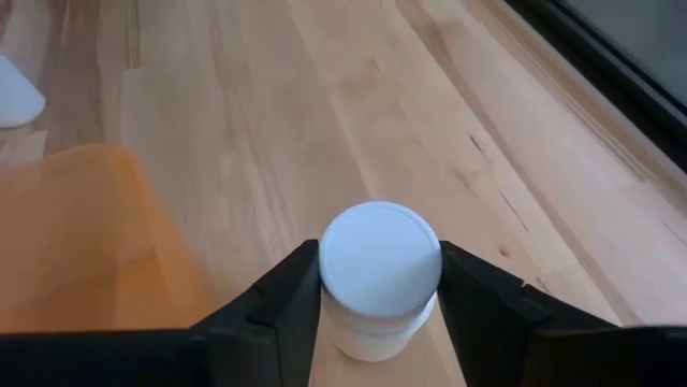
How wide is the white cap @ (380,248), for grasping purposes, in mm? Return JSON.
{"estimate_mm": 33}
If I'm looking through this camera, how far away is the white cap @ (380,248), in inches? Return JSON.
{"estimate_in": 3.8}
